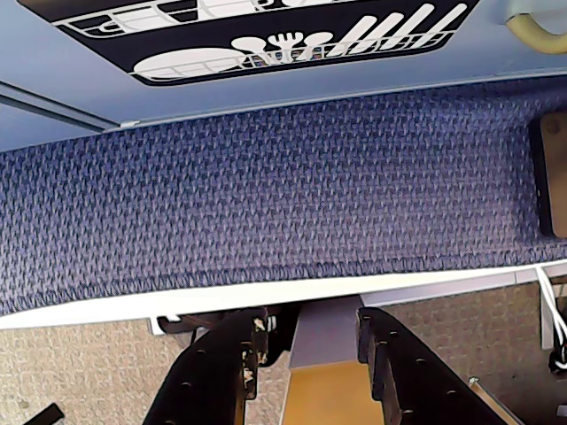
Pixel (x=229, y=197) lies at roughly 0.35m from the camera.
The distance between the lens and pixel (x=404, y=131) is 0.35m.
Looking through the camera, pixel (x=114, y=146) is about 0.35m away.
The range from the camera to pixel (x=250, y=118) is 0.35m.
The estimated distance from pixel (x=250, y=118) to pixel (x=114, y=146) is 0.09m.
